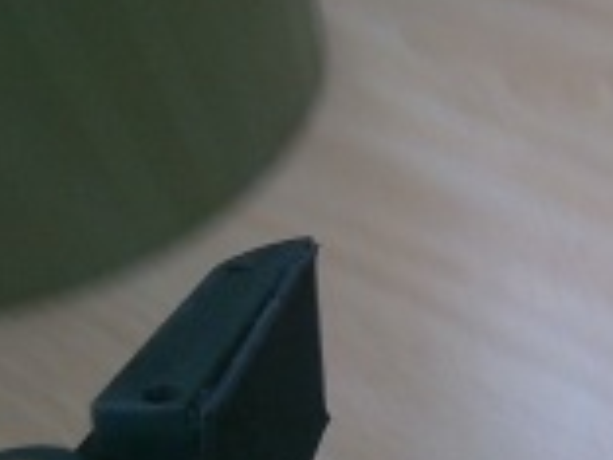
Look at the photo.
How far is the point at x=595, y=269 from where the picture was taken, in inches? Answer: 7.8 in
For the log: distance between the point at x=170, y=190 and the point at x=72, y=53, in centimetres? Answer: 4.7 cm
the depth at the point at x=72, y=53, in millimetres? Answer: 183 mm
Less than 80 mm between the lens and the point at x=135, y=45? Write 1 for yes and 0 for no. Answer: 0
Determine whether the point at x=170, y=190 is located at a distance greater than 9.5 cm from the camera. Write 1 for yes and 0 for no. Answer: 1
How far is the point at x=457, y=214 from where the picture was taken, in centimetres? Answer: 21.9 cm
